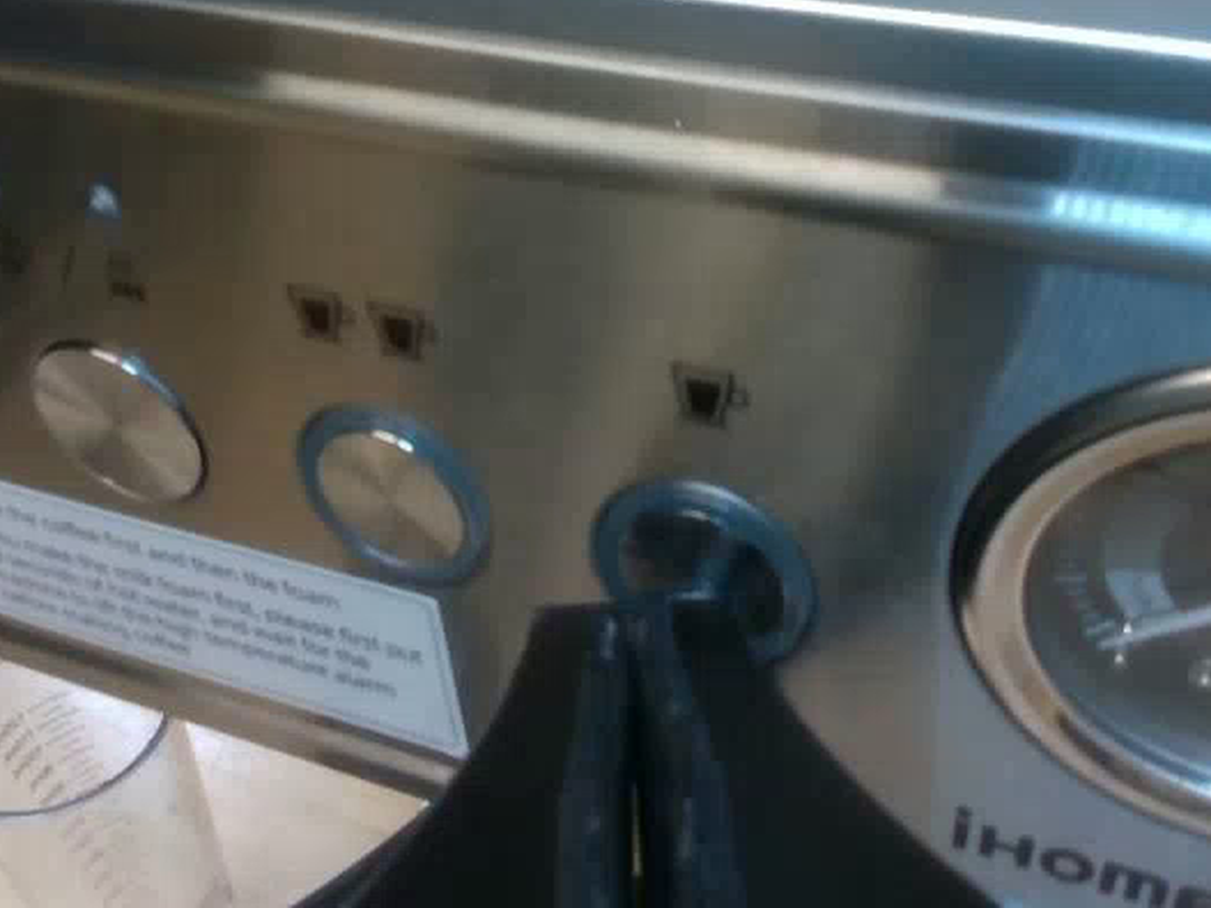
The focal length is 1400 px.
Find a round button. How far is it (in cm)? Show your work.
Position in the image: (118, 421)
Edges: (47, 349), (192, 494)
Size in the image = sqrt((192 - 47)^2 + (494 - 349)^2) = 205 px
Actual size ≈ 2.0 cm
Depth = focal length * actual size / size in the image = 1400 * 2.0 / 205 = 13.7 cm
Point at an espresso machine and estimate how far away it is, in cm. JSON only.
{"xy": [784, 334], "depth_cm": 10.4}
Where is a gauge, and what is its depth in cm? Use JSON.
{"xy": [1209, 610], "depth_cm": 10.6}
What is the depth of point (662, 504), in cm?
11.8
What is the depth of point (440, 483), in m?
0.13
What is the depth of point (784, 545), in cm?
11.5
